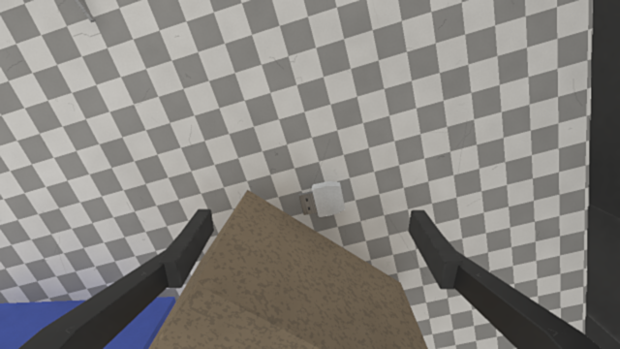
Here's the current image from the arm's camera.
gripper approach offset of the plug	4 cm
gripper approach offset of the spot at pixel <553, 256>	5 cm
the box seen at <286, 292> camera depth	13 cm
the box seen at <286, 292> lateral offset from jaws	left 1 cm
